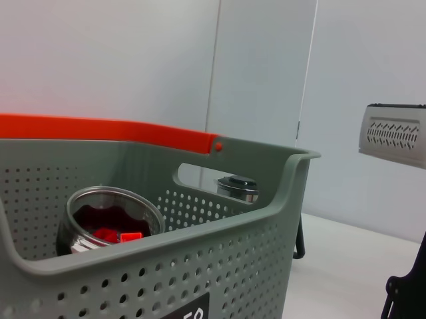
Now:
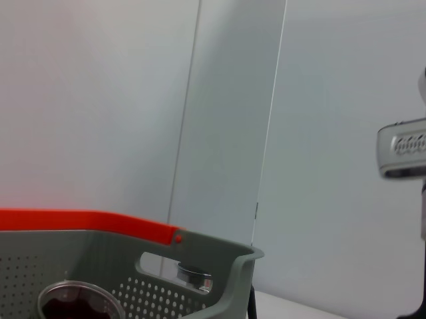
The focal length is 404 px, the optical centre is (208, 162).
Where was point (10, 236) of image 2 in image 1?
[37, 145]
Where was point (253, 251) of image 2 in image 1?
[307, 152]
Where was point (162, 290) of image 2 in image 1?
[203, 201]
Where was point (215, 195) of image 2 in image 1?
[254, 111]
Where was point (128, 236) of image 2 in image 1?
[164, 147]
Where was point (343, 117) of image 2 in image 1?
[399, 18]
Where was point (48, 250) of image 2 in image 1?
[80, 161]
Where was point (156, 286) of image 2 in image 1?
[196, 198]
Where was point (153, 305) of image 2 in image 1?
[194, 217]
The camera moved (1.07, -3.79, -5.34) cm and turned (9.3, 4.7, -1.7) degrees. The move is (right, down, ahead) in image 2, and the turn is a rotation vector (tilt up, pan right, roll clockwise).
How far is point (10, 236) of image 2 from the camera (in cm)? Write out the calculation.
Same point in image 1: (37, 145)
Lens distortion: small
With the camera's turn undone = (37, 145) rotated by (-9.3, -4.7, 1.7) degrees = (-5, 206)
Shift in y = 206 - 236 = -30 px
Pixels from centre = 206 - 162 = 44 px
Depth = (focal length · move down - pixels from centre · move ahead) / shift = (404 · (-3.79) - 44 · (-5.34)) / (-30) = (-1531.16 - (-234.96)) / (-30) = -1296.2 / (-30) = 43.2 cm
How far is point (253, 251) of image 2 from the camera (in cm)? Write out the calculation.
Same point in image 1: (307, 152)
Lens distortion: small
With the camera's turn undone = (307, 152) rotated by (-9.3, -4.7, 1.7) degrees = (272, 220)
Shift in y = 220 - 251 = -31 px
Pixels from centre = 220 - 162 = 58 px
Depth = (focal length · move down - pixels from centre · move ahead) / shift = (404 · (-3.79) - 58 · (-5.34)) / (-31) = (-1531.16 - (-309.72)) / (-31) = -1221.44 / (-31) = 39.4 cm
